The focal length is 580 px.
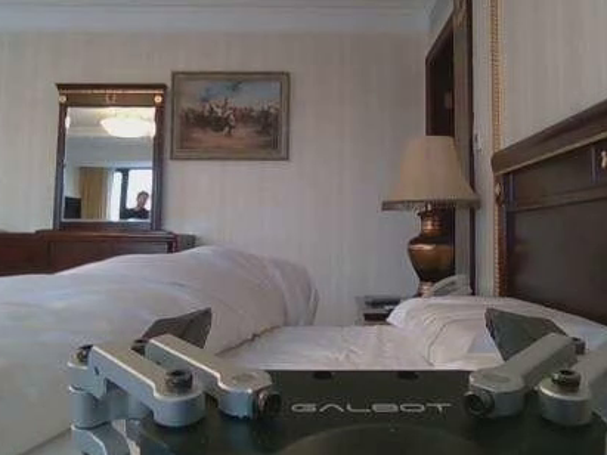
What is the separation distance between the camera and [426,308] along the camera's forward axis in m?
1.676

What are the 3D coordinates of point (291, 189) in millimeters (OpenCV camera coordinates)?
(-76, -253, 3835)

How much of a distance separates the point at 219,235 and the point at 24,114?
1.552 meters

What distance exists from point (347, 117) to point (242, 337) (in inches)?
99.67

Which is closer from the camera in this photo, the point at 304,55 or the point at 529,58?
the point at 529,58

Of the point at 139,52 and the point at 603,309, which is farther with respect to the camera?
the point at 139,52

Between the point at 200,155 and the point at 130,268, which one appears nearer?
the point at 130,268

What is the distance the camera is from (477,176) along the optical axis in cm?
255.2

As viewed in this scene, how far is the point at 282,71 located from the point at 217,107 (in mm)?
497

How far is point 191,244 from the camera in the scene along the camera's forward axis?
382.2 cm

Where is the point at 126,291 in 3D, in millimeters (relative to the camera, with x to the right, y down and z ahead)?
(-357, 128, 1192)

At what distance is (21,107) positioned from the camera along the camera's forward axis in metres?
3.889

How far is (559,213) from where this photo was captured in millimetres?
1592

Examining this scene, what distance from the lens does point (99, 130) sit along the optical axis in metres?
3.848

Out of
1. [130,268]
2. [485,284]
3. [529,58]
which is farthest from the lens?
[485,284]

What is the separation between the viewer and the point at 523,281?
1.876m

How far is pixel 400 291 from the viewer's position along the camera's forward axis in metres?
3.793

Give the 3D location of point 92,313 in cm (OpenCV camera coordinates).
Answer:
(-37.5, 15.2, 105.2)

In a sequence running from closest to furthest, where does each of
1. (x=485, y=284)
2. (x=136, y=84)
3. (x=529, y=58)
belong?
(x=529, y=58) < (x=485, y=284) < (x=136, y=84)

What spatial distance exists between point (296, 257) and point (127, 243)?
1.063 m

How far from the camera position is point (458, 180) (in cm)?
244.3

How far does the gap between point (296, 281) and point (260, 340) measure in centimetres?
32.4

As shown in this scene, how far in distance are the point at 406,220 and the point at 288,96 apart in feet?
3.744
